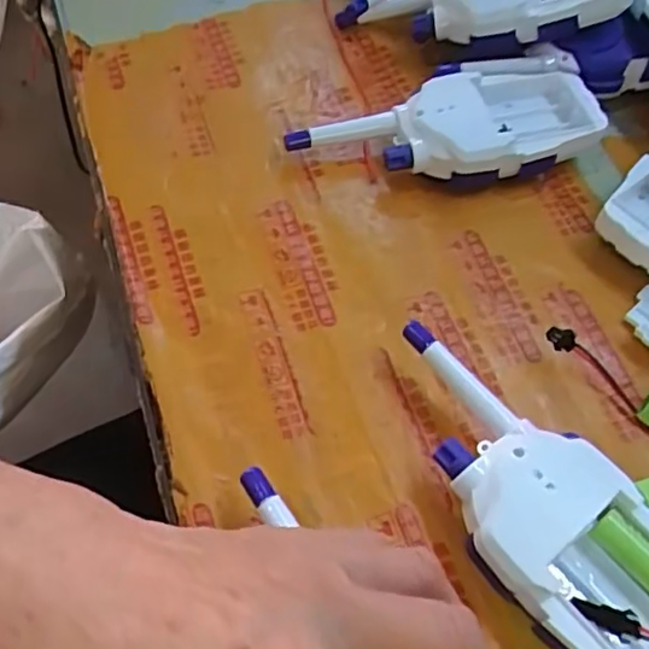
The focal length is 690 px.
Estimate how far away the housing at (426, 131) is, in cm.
37.9
